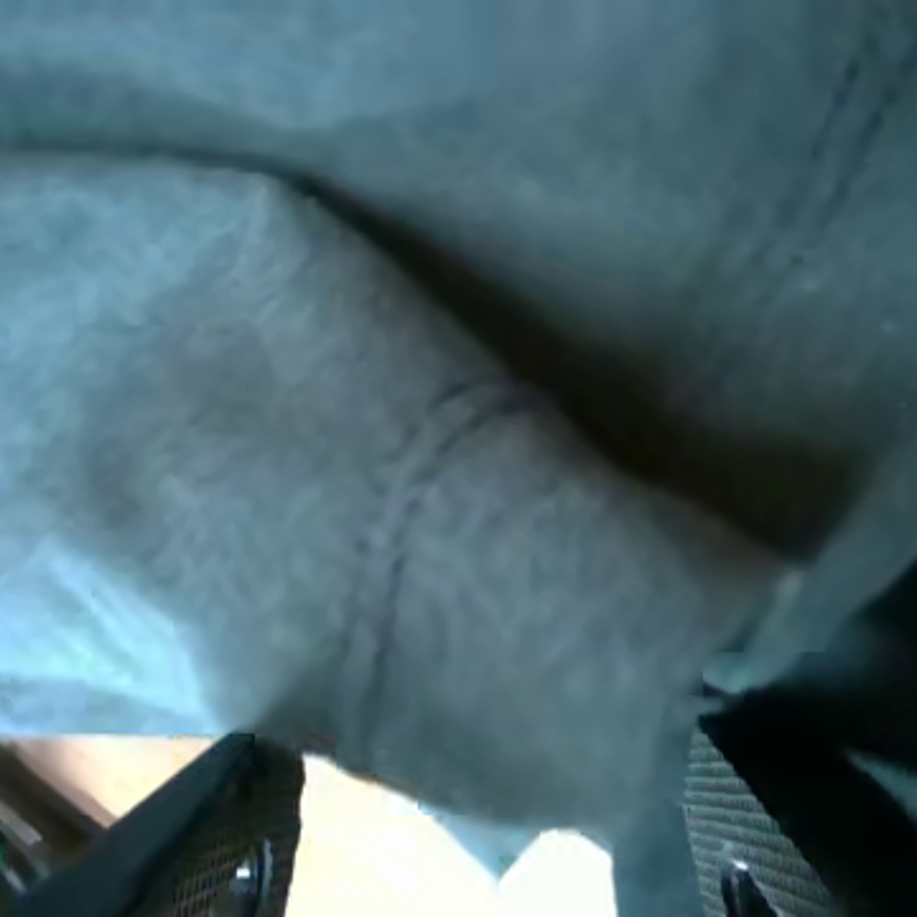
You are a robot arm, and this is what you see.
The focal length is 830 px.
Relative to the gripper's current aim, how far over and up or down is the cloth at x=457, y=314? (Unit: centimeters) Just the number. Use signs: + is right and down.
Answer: (-0.5, -4.0)
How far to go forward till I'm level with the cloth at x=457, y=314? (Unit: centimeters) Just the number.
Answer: 4.4
